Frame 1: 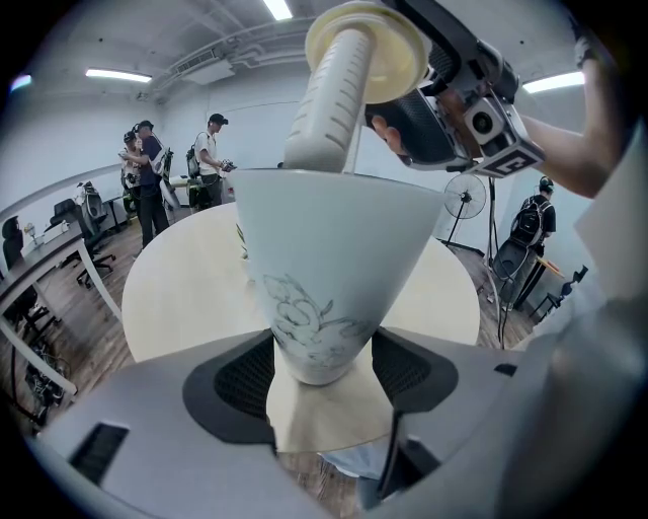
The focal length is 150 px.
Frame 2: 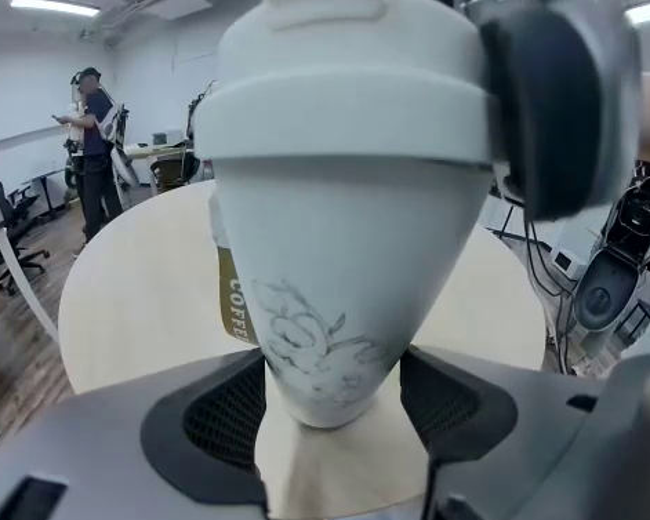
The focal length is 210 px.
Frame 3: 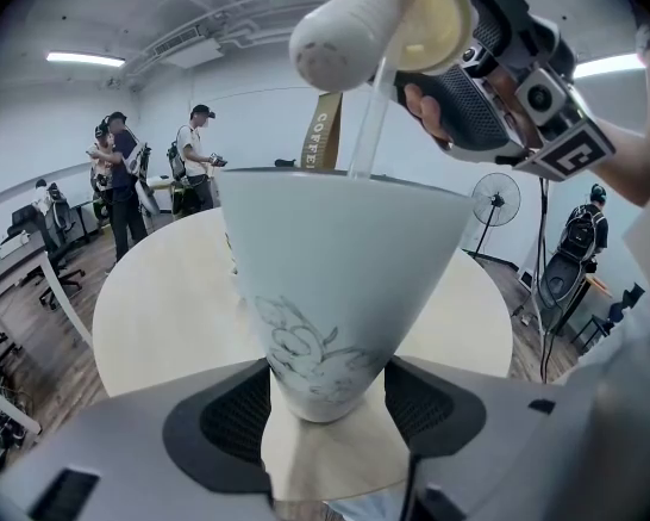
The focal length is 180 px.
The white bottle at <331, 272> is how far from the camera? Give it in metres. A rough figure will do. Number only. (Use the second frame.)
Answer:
0.04
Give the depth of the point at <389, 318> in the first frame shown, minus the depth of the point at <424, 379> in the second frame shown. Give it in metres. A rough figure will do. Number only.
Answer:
0.13
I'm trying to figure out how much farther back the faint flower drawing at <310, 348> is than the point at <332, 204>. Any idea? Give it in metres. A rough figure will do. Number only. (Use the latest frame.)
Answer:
0.02
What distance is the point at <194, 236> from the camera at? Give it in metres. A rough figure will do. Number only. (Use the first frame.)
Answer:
0.35
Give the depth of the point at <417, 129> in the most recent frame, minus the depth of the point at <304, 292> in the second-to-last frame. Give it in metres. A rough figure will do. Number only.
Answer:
1.94
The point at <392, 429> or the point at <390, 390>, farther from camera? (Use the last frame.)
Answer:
point at <392, 429>
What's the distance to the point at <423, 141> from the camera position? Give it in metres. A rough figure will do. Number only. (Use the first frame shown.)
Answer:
0.10
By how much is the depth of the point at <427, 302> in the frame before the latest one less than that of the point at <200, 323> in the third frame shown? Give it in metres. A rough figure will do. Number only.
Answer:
0.14
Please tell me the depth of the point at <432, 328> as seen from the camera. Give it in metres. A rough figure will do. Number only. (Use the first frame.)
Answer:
0.18
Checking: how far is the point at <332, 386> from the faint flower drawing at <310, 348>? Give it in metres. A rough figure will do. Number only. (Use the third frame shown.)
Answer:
0.03
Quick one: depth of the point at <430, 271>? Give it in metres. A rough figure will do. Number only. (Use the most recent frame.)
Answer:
0.04
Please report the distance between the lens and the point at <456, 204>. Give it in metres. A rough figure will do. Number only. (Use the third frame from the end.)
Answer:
2.05
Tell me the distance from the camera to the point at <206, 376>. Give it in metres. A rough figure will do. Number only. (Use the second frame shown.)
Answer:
0.06
